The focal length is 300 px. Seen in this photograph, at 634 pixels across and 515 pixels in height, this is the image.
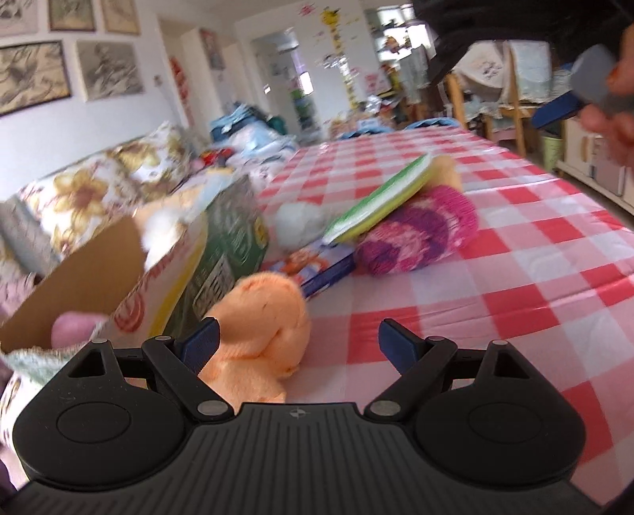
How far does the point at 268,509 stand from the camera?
0.035 m

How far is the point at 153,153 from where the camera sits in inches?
46.58

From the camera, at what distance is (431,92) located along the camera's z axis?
5.719 feet

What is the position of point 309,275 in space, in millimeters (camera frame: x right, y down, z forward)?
(4, 16, 240)

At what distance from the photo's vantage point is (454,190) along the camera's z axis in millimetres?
245

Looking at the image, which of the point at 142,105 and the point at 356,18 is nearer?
the point at 142,105

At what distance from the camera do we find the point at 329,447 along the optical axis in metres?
0.049

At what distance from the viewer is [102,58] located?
3.587 feet

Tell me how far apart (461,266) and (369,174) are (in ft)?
1.129

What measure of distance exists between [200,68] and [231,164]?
5.441 feet

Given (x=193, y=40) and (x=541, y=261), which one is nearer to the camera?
(x=541, y=261)

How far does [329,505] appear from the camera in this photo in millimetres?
36

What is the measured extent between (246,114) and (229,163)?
1.560 feet

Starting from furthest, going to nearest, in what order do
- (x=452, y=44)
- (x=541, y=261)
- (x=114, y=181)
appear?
(x=114, y=181) → (x=541, y=261) → (x=452, y=44)

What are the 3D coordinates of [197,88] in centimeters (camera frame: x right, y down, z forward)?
(-101.7, -160.8, 241.9)

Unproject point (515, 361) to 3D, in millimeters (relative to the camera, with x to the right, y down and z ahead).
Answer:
(64, 32, 70)

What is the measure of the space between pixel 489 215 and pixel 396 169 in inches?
10.28

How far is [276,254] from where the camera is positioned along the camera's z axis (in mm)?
339

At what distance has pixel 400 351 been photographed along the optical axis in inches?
4.26

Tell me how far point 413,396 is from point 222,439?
1.80 inches

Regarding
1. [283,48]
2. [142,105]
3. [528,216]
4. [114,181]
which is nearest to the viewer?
[528,216]

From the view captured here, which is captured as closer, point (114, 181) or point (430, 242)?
point (430, 242)

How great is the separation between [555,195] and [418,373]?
0.384 m
